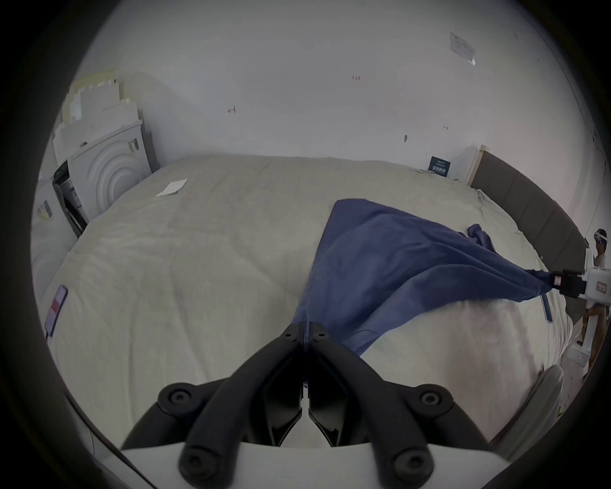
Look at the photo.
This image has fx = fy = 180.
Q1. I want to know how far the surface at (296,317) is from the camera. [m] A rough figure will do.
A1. 0.25 meters

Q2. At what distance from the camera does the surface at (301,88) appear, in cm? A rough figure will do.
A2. 68 centimeters

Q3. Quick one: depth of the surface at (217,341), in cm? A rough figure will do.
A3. 21 centimeters

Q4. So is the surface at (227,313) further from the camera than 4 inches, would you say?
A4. yes

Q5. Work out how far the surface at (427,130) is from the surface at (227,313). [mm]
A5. 1247 millimeters

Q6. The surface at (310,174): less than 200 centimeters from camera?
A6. yes

